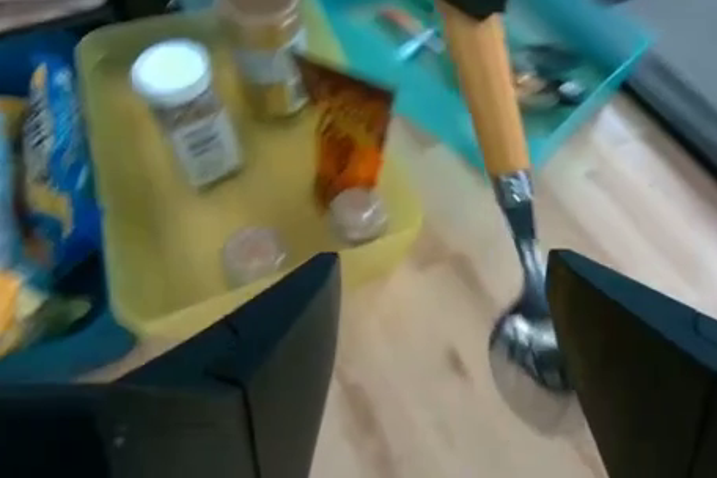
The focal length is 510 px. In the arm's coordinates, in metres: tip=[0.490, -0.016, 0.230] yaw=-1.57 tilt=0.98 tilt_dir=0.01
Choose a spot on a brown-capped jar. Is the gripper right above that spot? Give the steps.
Brown-capped jar: pixel (266, 40)
Spot straight below the gripper: (426, 453)
Gap right in the image ≈ -0.110 m
Gap up in the image ≈ 0.243 m
Image right, in the arm's axes = (cos(yaw), sin(yaw)) = (cos(-1.57), sin(-1.57)) = (0.001, -1.000)
Image up, in the arm's axes = (-sin(yaw), cos(yaw)) = (1.000, 0.001)
Move = gap right × image right + gap up × image up = -0.110 × (0.001, -1.000) + 0.243 × (1.000, 0.001) = (0.243, 0.110) m
New position = tip + move = (0.490, -0.016) + (0.243, 0.110) = (0.733, 0.094) m
Distance to move = √(0.243² + 0.110²) = 0.267 m
Lined up (within 0.02 m)? 0.267 ≥ 0.02, so no
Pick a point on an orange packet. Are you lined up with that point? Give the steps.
Orange packet: pixel (346, 132)
Spot straight below the gripper: (426, 453)
Gap right in the image ≈ -0.051 m
Gap up in the image ≈ 0.176 m
Image right, in the arm's axes = (cos(yaw), sin(yaw)) = (cos(-1.57), sin(-1.57)) = (0.001, -1.000)
Image up, in the arm's axes = (-sin(yaw), cos(yaw)) = (1.000, 0.001)
Move = gap right × image right + gap up × image up = -0.051 × (0.001, -1.000) + 0.176 × (1.000, 0.001) = (0.176, 0.051) m
New position = tip + move = (0.490, -0.016) + (0.176, 0.051) = (0.666, 0.035) m
Distance to move = √(0.176² + 0.051²) = 0.183 m
Lined up (within 0.02 m)? 0.183 ≥ 0.02, so no
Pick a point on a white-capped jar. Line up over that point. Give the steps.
White-capped jar: pixel (189, 110)
Spot straight below the gripper: (426, 453)
Gap right in the image ≈ -0.151 m
Gap up in the image ≈ 0.183 m
Image right, in the arm's axes = (cos(yaw), sin(yaw)) = (cos(-1.57), sin(-1.57)) = (0.001, -1.000)
Image up, in the arm's axes = (-sin(yaw), cos(yaw)) = (1.000, 0.001)
Move = gap right × image right + gap up × image up = -0.151 × (0.001, -1.000) + 0.183 × (1.000, 0.001) = (0.183, 0.151) m
New position = tip + move = (0.490, -0.016) + (0.183, 0.151) = (0.673, 0.135) m
Distance to move = √(0.183² + 0.151²) = 0.237 m
Already lined up (within 0.02 m)? 0.237 ≥ 0.02, so no
